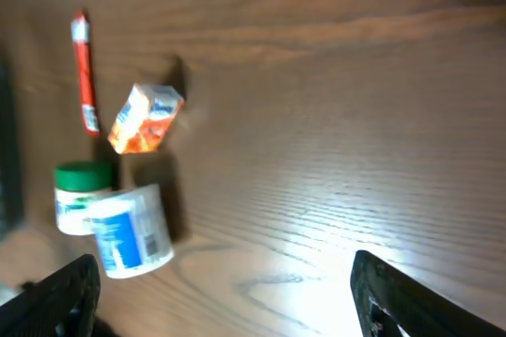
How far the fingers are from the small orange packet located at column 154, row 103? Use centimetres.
22.1 centimetres
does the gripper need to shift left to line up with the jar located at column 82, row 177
yes
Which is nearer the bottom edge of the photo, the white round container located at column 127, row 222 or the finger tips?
the finger tips
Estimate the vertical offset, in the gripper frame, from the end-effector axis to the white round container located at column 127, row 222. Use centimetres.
down 10.5 centimetres
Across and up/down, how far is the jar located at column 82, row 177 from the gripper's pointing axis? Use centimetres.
left 16.9 centimetres / down 9.2 centimetres
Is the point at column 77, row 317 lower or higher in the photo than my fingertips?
lower
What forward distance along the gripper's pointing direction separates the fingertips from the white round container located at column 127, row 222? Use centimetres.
18.2 centimetres
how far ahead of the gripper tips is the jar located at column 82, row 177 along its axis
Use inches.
10.1 inches
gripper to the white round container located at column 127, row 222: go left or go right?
left
